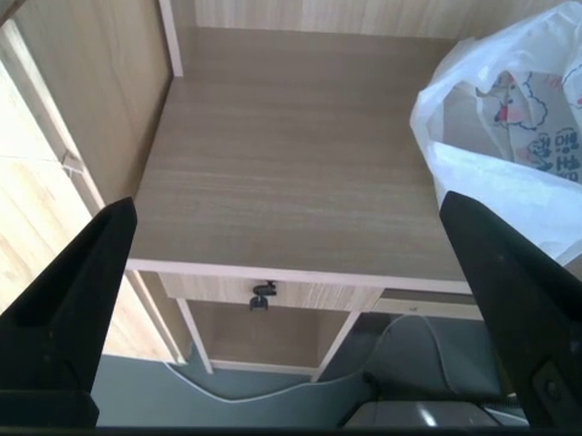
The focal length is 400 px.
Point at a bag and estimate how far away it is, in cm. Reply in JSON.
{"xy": [518, 126], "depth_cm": 57.2}
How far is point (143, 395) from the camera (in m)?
1.05
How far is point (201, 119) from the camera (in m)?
0.58
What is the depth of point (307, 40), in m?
0.69
